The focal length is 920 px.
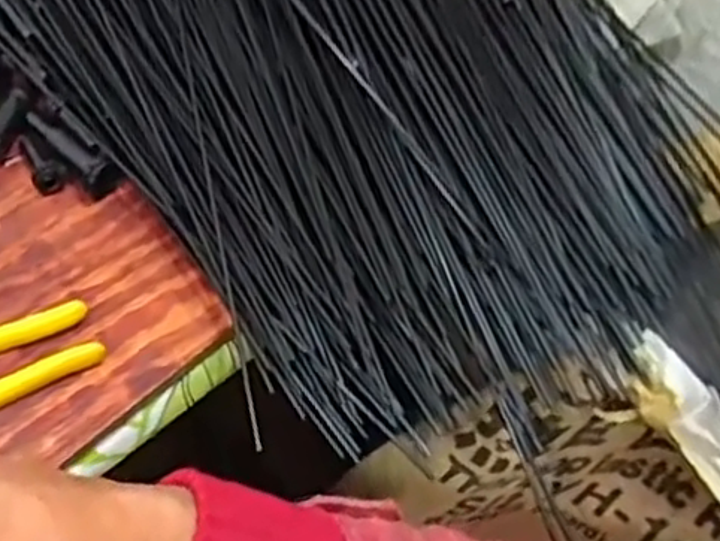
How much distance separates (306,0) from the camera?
1.865ft

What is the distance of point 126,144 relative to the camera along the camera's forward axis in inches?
20.25

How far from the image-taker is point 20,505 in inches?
8.79

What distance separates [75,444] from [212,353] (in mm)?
90

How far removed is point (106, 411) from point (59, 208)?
128 mm

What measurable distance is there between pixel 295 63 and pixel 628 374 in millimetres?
255

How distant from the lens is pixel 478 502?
76.6 centimetres

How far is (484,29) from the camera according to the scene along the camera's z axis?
60.2cm

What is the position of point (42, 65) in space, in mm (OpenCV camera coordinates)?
(-185, -120, 532)

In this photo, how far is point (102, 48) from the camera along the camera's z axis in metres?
0.536

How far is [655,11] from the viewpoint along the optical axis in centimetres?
69.9

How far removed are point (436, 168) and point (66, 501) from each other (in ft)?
1.174

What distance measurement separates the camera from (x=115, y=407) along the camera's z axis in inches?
18.15

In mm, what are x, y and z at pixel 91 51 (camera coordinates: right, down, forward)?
(-156, -126, 534)

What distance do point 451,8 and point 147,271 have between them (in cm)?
24.6

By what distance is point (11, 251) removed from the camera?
0.496 meters

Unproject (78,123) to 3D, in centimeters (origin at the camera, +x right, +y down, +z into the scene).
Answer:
(-16.2, -8.5, 52.5)
